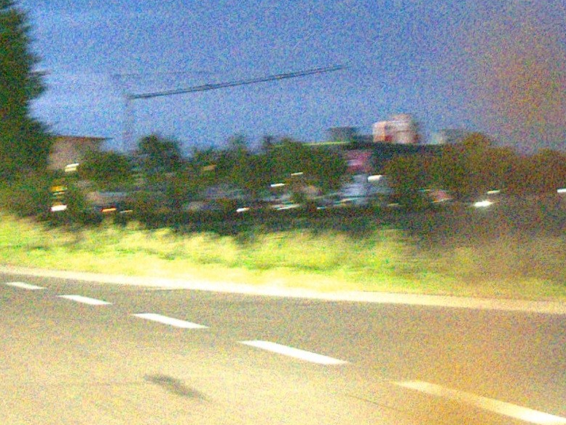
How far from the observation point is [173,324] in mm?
13101

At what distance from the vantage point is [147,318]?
13602 millimetres

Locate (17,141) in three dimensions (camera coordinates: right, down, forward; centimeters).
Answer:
(-1006, -258, 4395)

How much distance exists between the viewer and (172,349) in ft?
35.8

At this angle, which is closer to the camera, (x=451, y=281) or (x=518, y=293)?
(x=518, y=293)

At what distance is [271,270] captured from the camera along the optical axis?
58.2 feet

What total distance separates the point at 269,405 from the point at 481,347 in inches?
139

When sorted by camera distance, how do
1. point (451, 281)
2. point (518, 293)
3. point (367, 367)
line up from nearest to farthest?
point (367, 367) → point (518, 293) → point (451, 281)

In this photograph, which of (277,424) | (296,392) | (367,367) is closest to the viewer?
(277,424)

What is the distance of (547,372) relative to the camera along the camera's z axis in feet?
31.5

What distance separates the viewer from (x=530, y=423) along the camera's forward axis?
7.50 m

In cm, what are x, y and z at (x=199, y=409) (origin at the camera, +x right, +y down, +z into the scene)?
(-57, 127, 803)

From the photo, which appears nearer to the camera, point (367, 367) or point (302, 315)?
point (367, 367)

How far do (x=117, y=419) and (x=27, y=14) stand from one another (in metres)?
33.9

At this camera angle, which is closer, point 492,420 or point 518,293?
point 492,420

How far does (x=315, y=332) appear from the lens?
1232cm

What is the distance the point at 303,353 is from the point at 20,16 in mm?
31380

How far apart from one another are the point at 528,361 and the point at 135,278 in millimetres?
9987

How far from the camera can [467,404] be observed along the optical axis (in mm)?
8116

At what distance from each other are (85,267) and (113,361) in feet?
33.8

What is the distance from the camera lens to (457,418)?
7.63 metres

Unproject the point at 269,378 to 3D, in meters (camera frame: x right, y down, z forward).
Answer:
(-0.12, 1.24, 9.30)

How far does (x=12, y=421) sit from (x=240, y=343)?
13.1 feet
